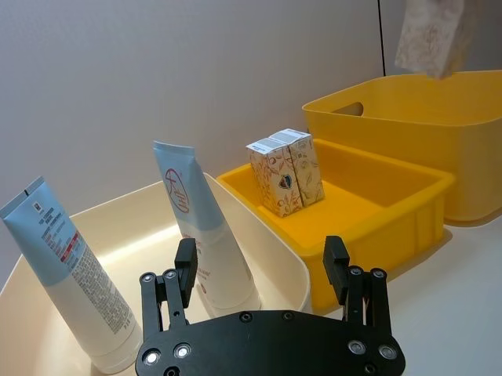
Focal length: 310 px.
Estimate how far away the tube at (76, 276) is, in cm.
24.7
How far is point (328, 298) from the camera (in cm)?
27.7
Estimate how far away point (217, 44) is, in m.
0.445
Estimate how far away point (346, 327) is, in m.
0.121
